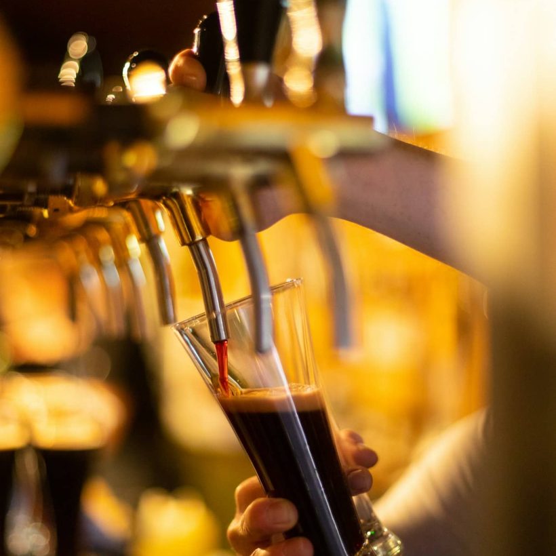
1. Distance of the glass rim @ (238, 304) from the lens (mm)?
That's 708 mm.
2. Distance of the tap nozzle @ (200, 255) from the lens (mm)?
Close to 664 mm.
3. Looking from the camera, how much further away is the beer foam head @ (275, 399) than the point at (106, 132) (mm)?
My estimate is 151 mm.
4. If I drew a straight line from the tap nozzle @ (200, 255) to the glass rim @ (238, 304), how long would it be (mm)?
It's about 57 mm.
